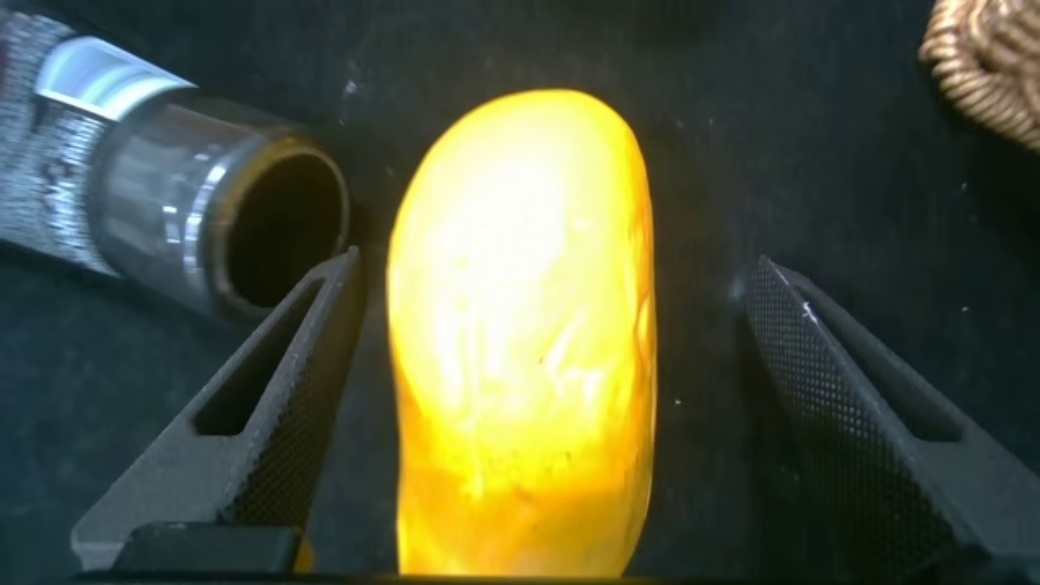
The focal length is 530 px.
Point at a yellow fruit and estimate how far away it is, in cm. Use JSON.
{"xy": [522, 316], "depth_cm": 9.5}
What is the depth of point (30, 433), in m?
0.149
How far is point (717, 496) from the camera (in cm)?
13.7
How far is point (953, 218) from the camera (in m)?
0.138
